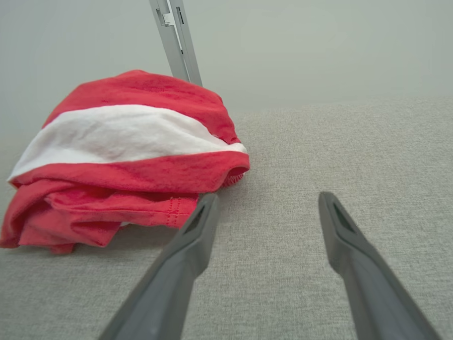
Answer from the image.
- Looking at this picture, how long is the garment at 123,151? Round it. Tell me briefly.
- Lengthwise, the garment at 123,151 comes in at around 7 in.
